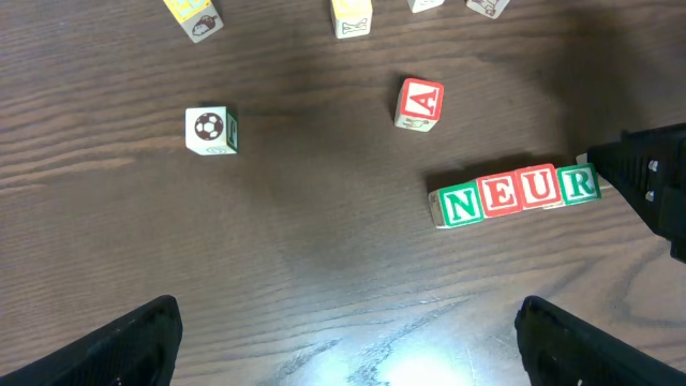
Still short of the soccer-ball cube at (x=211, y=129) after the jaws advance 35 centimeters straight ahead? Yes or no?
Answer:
no
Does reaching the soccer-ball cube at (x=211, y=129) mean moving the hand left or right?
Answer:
left
